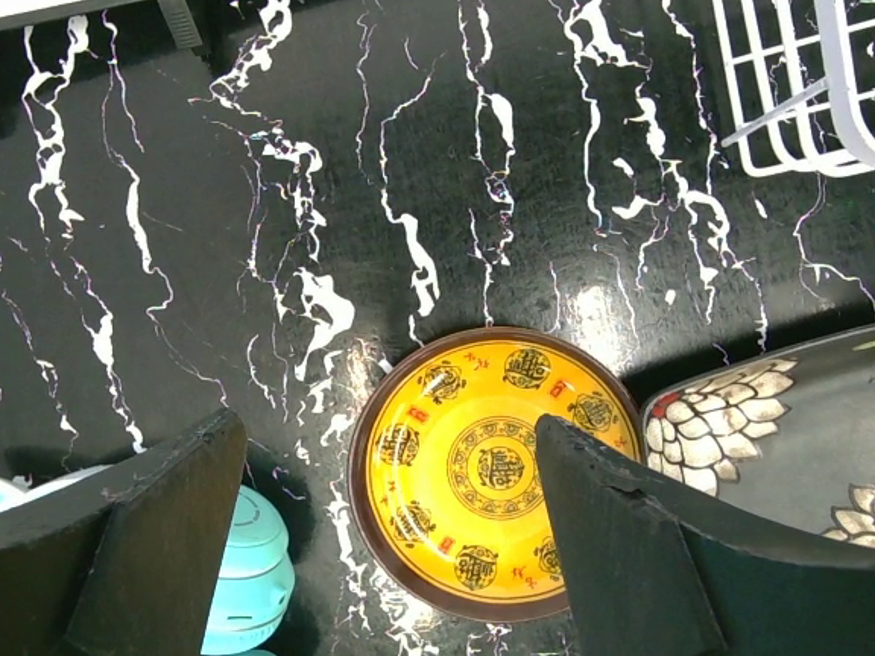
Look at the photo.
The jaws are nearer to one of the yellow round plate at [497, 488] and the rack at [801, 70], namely the yellow round plate.
